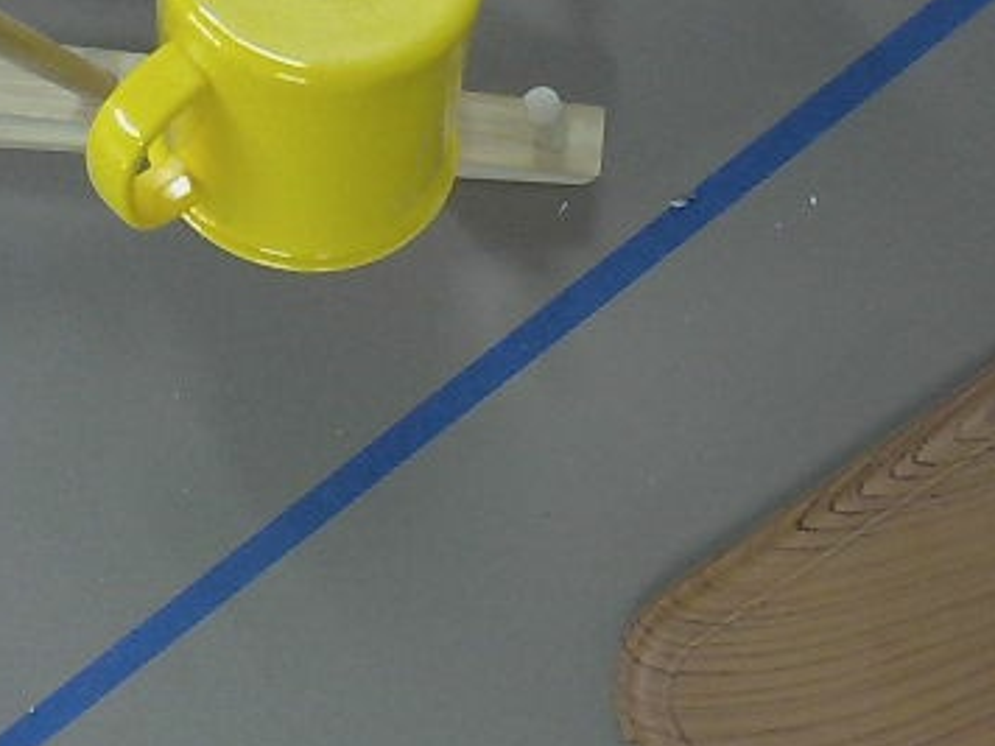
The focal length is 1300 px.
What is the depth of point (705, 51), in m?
0.355
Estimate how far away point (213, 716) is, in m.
0.379
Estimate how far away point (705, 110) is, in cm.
35.5
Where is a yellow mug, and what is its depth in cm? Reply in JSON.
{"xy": [283, 124], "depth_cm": 26.3}
